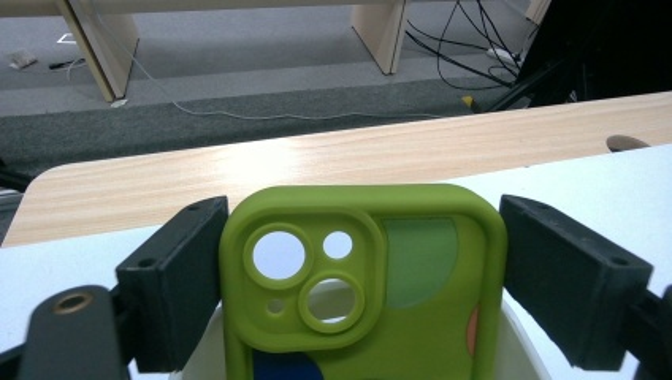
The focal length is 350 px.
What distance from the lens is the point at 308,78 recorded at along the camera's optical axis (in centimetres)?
156.4

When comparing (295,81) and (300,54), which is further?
(300,54)

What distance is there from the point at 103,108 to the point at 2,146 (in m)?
0.337

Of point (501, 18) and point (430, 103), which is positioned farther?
point (501, 18)

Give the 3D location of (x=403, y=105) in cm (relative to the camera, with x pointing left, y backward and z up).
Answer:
(-28.6, -145.7, 36.1)

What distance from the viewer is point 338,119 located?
1372 millimetres

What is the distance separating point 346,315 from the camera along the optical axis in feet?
0.265

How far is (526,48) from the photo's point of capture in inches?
70.30

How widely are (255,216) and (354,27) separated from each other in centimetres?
204.0

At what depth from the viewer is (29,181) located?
1009 millimetres

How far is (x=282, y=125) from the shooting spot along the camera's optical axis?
4.372ft

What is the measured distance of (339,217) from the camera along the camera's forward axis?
7.6 centimetres

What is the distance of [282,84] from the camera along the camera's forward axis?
1.516 meters

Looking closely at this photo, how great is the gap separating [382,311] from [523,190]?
0.790 feet

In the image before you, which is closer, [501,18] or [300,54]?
[300,54]

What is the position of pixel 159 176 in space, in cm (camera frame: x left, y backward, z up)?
(15.0, -29.0, 1.2)

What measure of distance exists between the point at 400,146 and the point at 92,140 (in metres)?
1.308

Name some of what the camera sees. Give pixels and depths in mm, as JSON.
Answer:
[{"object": "green phone case", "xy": [365, 277], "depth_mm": 78}]
